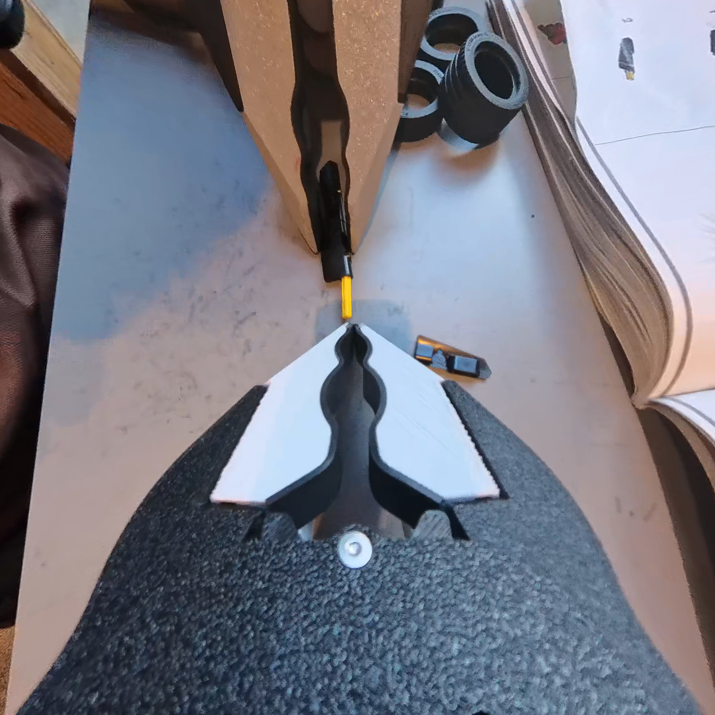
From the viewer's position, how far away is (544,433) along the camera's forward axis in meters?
0.141

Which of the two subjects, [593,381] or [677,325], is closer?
[677,325]

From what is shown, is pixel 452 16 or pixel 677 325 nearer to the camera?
pixel 677 325

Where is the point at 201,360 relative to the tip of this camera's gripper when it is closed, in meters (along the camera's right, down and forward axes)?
(-0.080, 0.015, 0.002)

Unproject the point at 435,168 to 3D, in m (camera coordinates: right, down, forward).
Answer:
(0.045, -0.109, 0.174)

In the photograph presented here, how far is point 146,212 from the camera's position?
17.5 centimetres

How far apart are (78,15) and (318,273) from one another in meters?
1.507

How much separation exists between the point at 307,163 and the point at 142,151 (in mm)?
123

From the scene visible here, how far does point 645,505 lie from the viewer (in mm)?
133

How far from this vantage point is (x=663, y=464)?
136mm

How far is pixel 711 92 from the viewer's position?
0.156 meters

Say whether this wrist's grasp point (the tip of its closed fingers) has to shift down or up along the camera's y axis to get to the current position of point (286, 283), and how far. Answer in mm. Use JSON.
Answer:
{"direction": "up", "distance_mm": 26}

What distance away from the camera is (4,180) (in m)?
0.162

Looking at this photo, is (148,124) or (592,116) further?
(148,124)

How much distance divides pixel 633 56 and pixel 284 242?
0.218 meters

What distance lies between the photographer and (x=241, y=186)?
17.6 centimetres

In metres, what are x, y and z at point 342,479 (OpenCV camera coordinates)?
(-0.007, 0.057, 0.140)

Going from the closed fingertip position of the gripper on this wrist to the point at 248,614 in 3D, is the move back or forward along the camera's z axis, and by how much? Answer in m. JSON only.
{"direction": "back", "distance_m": 0.109}

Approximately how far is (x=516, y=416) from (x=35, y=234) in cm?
27.5

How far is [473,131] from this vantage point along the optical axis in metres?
0.162

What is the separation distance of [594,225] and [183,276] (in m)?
0.212

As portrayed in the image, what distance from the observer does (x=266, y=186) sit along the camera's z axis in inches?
6.91

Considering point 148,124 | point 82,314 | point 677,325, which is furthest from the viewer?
point 148,124

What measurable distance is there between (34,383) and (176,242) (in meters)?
0.104

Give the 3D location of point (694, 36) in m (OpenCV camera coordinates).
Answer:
(0.192, -0.183, 0.171)

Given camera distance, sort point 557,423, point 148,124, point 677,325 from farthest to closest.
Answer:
point 148,124, point 557,423, point 677,325

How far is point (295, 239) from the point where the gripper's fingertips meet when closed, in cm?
6.4
